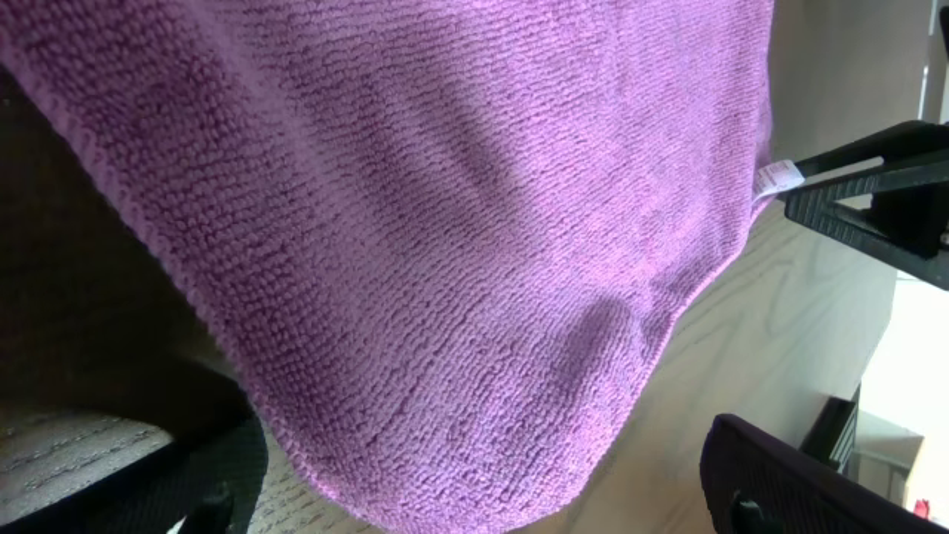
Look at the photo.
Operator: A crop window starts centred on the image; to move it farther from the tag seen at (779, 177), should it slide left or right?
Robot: left
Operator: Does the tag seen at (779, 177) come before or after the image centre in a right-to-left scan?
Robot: before
